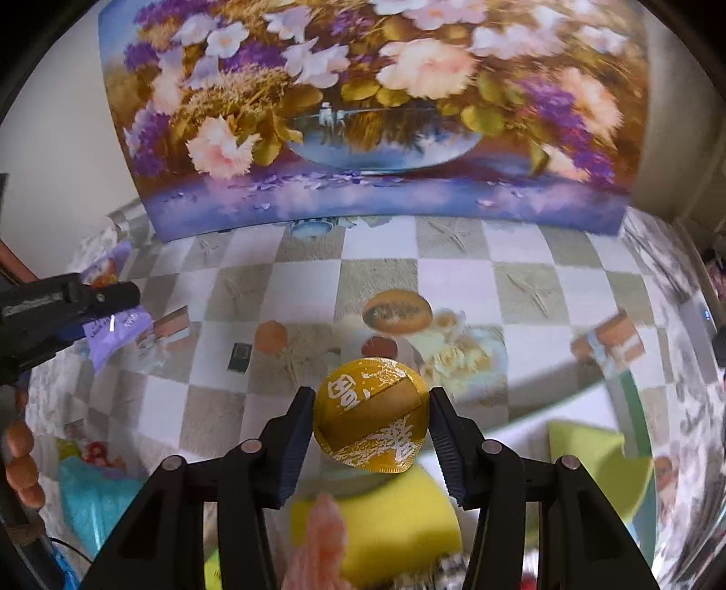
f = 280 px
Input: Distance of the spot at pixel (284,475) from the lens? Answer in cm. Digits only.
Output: 7
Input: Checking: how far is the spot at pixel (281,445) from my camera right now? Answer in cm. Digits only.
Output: 8
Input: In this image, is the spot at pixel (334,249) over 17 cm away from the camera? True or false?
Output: True.
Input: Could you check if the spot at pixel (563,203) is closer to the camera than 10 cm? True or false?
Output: False.
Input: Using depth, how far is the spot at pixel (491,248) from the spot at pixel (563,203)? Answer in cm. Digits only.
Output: 10
